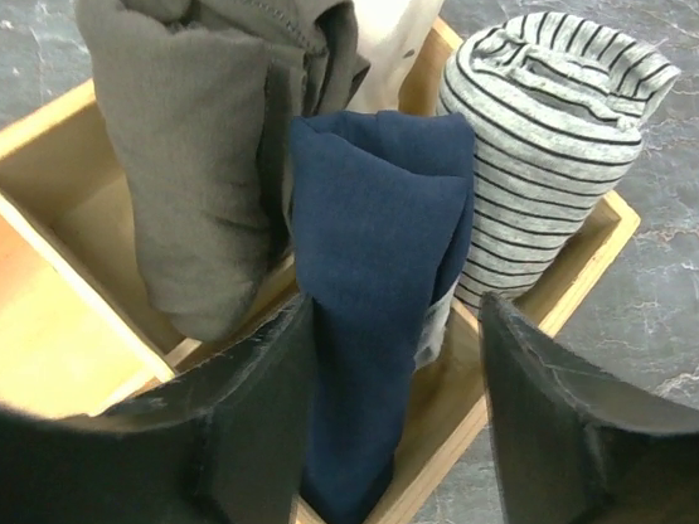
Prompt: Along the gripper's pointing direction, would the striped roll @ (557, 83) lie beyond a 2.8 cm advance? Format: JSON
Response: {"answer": true}

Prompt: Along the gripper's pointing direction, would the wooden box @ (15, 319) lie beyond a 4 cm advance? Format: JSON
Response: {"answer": false}

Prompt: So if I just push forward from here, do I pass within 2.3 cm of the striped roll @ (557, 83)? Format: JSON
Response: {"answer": false}

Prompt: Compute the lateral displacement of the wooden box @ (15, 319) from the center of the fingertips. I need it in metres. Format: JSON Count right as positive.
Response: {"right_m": -0.132}

